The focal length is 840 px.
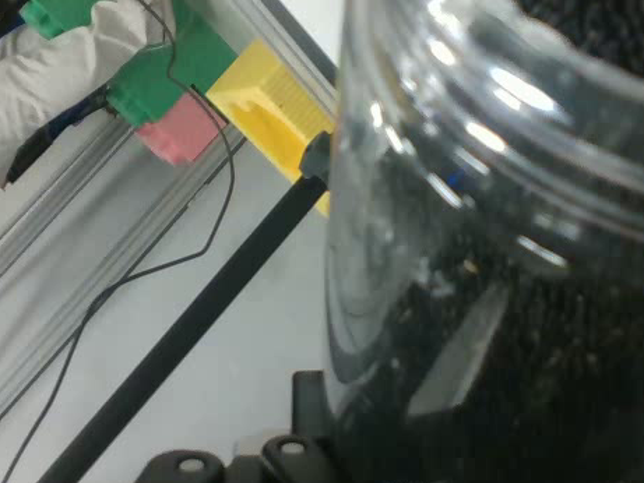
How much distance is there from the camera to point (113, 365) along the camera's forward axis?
68.74 inches

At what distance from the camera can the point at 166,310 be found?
1739mm

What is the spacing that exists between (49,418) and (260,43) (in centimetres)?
126.7

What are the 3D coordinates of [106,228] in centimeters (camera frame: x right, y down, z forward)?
(-57.8, -3.6, 226.5)

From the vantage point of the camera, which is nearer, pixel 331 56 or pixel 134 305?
pixel 331 56

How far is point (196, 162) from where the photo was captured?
2.052 metres

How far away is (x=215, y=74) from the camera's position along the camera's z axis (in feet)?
6.653

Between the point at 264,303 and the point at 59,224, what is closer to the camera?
the point at 264,303

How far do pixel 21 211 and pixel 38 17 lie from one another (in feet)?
3.567

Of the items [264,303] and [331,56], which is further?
[264,303]

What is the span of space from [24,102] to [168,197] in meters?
0.398

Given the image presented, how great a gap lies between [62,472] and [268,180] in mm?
1246

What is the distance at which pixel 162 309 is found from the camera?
1754 mm

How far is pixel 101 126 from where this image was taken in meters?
2.850

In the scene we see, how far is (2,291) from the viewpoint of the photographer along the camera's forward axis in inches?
102.32

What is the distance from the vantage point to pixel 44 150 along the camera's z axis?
2402mm

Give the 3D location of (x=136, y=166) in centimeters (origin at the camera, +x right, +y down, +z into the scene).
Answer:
(-53.6, -21.6, 243.5)
